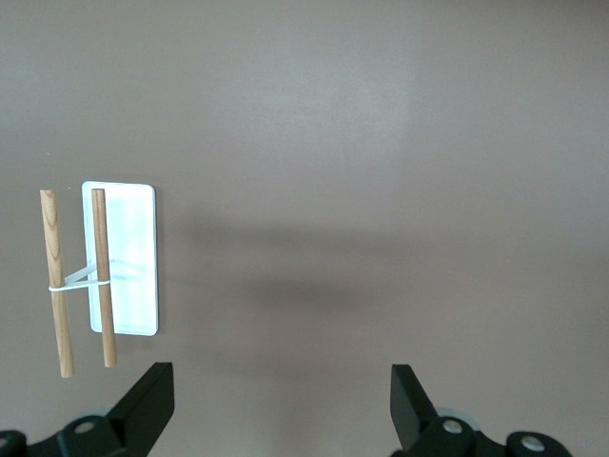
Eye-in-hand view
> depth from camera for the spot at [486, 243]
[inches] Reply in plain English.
21.5 inches from the camera.
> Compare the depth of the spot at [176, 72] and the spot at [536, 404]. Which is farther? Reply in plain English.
The spot at [536, 404].
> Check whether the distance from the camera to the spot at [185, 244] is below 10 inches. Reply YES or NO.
NO
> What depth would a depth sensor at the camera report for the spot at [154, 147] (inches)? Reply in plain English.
It's roughly 21.0 inches from the lens.
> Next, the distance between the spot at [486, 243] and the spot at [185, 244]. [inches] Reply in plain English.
I'd say 17.8 inches.
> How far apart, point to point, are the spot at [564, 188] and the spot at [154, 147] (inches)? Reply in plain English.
That's roughly 23.5 inches.
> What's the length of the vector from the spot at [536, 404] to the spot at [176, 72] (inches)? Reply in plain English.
Roughly 29.7 inches.
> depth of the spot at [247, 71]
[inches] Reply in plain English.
Approximately 20.1 inches.
